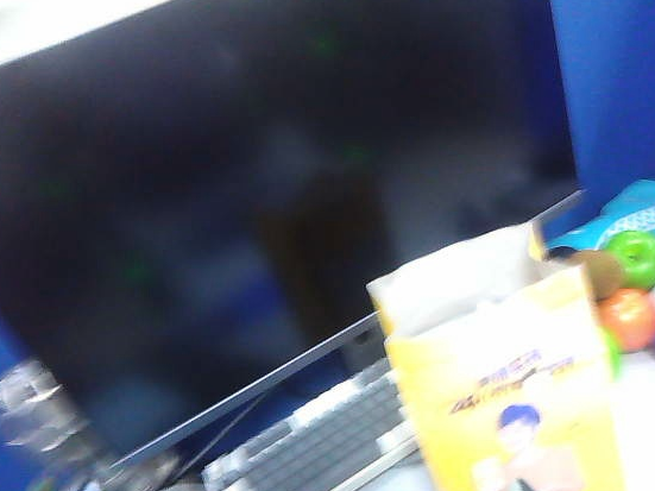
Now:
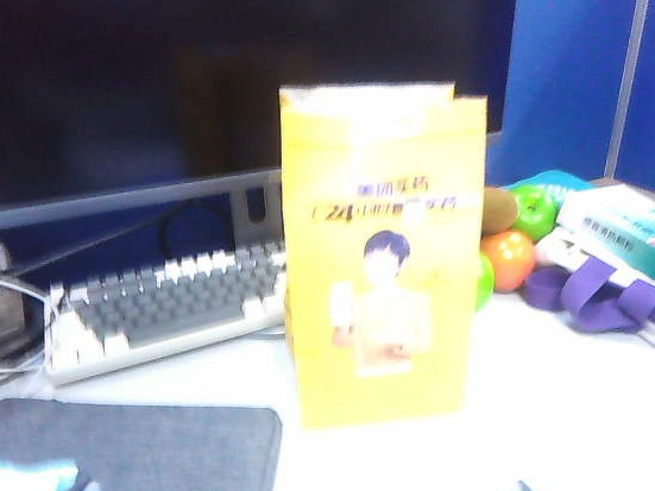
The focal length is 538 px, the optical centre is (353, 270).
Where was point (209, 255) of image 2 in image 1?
[329, 386]
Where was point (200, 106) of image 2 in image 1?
[292, 287]
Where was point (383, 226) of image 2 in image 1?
[507, 403]
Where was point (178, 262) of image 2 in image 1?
[305, 402]
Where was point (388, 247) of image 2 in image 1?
[518, 419]
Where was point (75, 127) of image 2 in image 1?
[194, 348]
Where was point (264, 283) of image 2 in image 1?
[388, 409]
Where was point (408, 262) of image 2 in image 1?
[541, 424]
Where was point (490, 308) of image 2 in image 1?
[625, 380]
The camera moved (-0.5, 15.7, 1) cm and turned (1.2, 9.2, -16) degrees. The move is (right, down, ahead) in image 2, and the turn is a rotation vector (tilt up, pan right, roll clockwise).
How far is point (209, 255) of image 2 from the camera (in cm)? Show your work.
Same point in image 1: (329, 386)
Lens distortion: small
Corrected for the turn = (329, 386) rotated by (-1.2, -9.2, 16) degrees = (208, 377)
Disparity in y = 377 - 255 = 122 px
Pixels from centre = 377 - 270 = 107 px
Depth = (focal length * move down - pixels from centre * move ahead) / disparity = (538 * 15.7 - 107 * 1) / 122 = (8446.6 - 107) / 122 = 8339.6 / 122 = 68.4 cm
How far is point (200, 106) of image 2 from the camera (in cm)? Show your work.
Same point in image 1: (292, 287)
Lens distortion: small
Corrected for the turn = (292, 287) rotated by (-1.2, -9.2, 16) degrees = (199, 269)
Disparity in y = 269 - 106 = 163 px
Pixels from centre = 269 - 270 = -1 px
Depth = (focal length * move down - pixels from centre * move ahead) / disparity = (538 * 15.7 - (-1) * 1) / 163 = (8446.6 - (-1)) / 163 = 8447.6 / 163 = 51.8 cm
